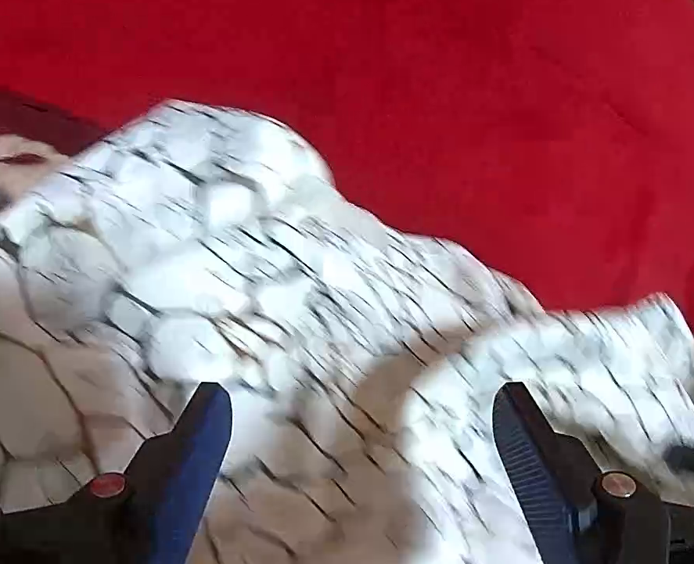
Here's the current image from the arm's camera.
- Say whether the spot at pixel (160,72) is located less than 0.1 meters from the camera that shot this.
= no
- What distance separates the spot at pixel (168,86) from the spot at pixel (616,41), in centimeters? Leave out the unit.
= 51.8
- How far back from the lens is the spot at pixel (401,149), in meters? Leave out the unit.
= 0.428
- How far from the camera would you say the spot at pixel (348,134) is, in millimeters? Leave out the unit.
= 407
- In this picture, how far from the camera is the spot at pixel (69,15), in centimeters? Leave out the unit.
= 29.6
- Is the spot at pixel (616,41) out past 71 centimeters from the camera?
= no
